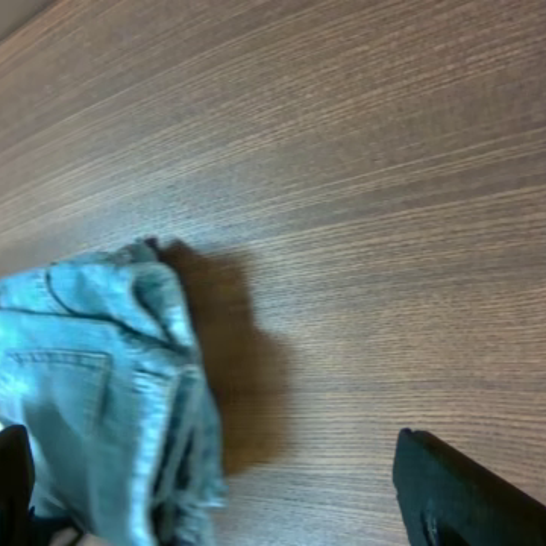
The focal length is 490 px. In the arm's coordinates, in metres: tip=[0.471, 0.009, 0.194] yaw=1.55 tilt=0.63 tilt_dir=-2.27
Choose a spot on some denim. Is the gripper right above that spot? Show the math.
Denim: at (75, 351)
Where the gripper would land: (409, 320)
Error right in the image ~ -0.181 m
Error up in the image ~ -0.025 m
Image right, in the arm's axes = (cos(yaw), sin(yaw)) = (cos(1.55), sin(1.55)) = (0.021, 1.000)
Image up, in the arm's axes = (-sin(yaw), cos(yaw)) = (-1.000, 0.021)
Move = error right * image right + error up * image up = -0.181 * (0.021, 1.000) + (-0.025) * (-1.000, 0.021) = (0.021, -0.182) m
New position = tip + move = (0.471, 0.009) + (0.021, -0.182) = (0.492, -0.173) m
Length of the move = sqrt(0.021**2 + (-0.182)**2) = 0.183 m
Lined up (within 0.02 m)? 0.183 >= 0.02, so no
